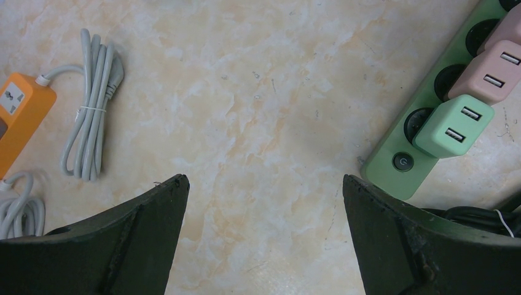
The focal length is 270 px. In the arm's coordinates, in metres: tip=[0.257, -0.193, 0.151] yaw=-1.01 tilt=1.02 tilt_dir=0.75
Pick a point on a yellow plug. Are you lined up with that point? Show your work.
Yellow plug: at (27, 98)
Spot straight below the gripper: (301, 181)
Error right in the picture ~ -0.342 m
Error up in the picture ~ 0.103 m
Picture right, in the arm's axes = (cos(yaw), sin(yaw)) = (cos(-1.01), sin(-1.01)) = (0.532, -0.847)
Picture up, in the arm's axes = (-sin(yaw), cos(yaw)) = (0.847, 0.532)
Move = error right * picture right + error up * picture up = -0.342 * (0.532, -0.847) + 0.103 * (0.847, 0.532) = (-0.095, 0.344) m
Goal = tip + move = (0.257, -0.193) + (-0.095, 0.344) = (0.162, 0.151) m
Length of the move = sqrt((-0.095)**2 + 0.344**2) = 0.357 m
Lined up (within 0.02 m)? 0.357 >= 0.02, so no
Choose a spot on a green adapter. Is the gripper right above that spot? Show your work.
Green adapter: at (456, 123)
Spot straight below the gripper: (301, 181)
Error right in the picture ~ 0.119 m
Error up in the picture ~ 0.041 m
Picture right, in the arm's axes = (cos(yaw), sin(yaw)) = (cos(-1.01), sin(-1.01)) = (0.532, -0.847)
Picture up, in the arm's axes = (-sin(yaw), cos(yaw)) = (0.847, 0.532)
Move = error right * picture right + error up * picture up = 0.119 * (0.532, -0.847) + 0.041 * (0.847, 0.532) = (0.098, -0.079) m
Goal = tip + move = (0.257, -0.193) + (0.098, -0.079) = (0.355, -0.272) m
Length of the move = sqrt(0.098**2 + (-0.079)**2) = 0.126 m
Lined up (within 0.02 m)? 0.126 >= 0.02, so no
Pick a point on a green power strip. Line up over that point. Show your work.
Green power strip: at (397, 168)
Spot straight below the gripper: (301, 181)
Error right in the picture ~ 0.089 m
Error up in the picture ~ 0.012 m
Picture right, in the arm's axes = (cos(yaw), sin(yaw)) = (cos(-1.01), sin(-1.01)) = (0.532, -0.847)
Picture up, in the arm's axes = (-sin(yaw), cos(yaw)) = (0.847, 0.532)
Move = error right * picture right + error up * picture up = 0.089 * (0.532, -0.847) + 0.012 * (0.847, 0.532) = (0.058, -0.069) m
Goal = tip + move = (0.257, -0.193) + (0.058, -0.069) = (0.315, -0.262) m
Length of the move = sqrt(0.058**2 + (-0.069)**2) = 0.090 m
Lined up before the move (within 0.02 m)? 0.090 >= 0.02, so no
